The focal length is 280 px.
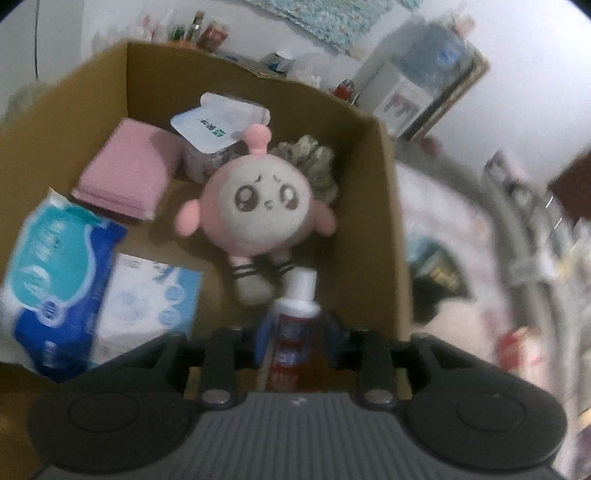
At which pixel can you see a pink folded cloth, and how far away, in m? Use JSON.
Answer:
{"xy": [125, 173], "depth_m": 0.200}

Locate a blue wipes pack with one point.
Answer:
(55, 273)

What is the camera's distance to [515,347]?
1.066 ft

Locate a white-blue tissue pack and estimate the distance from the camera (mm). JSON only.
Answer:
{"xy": [147, 302], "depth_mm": 172}

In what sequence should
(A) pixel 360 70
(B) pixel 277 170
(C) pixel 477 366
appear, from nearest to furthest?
1. (C) pixel 477 366
2. (B) pixel 277 170
3. (A) pixel 360 70

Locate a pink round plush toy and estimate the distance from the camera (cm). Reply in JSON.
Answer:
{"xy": [258, 206], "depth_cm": 19.6}

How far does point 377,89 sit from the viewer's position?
1.274 m

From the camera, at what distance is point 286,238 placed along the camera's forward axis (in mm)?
212

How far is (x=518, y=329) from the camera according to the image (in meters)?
0.392

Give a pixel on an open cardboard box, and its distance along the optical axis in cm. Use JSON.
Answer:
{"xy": [384, 206], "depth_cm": 19.0}

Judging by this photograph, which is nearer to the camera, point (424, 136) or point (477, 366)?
point (477, 366)

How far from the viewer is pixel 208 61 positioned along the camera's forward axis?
0.673ft

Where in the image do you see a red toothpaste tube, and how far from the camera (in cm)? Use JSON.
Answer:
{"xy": [297, 325], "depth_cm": 12.8}

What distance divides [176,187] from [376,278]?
7.90 inches

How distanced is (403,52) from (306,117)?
1.409m

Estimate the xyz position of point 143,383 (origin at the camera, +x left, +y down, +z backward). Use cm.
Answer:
(4.2, 3.6, -6.0)

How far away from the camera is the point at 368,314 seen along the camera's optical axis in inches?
6.54

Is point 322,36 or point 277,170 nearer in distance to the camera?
point 277,170

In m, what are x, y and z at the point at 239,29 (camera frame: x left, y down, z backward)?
(0.315, -1.179, -1.080)

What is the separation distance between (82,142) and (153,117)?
0.092 metres

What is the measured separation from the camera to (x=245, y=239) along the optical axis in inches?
7.99

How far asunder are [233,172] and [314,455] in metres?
0.194

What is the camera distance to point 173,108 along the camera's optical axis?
0.791 ft
